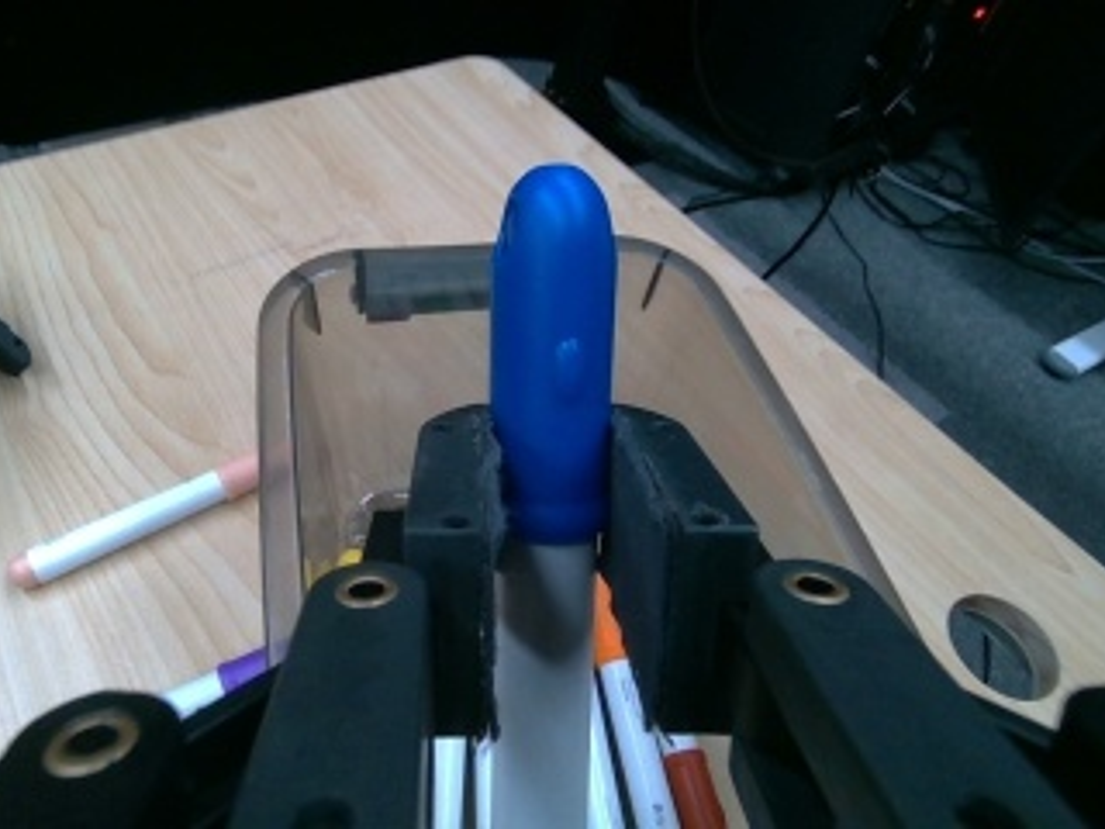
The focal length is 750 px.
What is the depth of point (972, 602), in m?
0.354
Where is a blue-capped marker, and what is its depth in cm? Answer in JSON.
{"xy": [554, 257], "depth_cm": 9.5}
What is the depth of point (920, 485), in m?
0.392
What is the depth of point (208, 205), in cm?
46.8
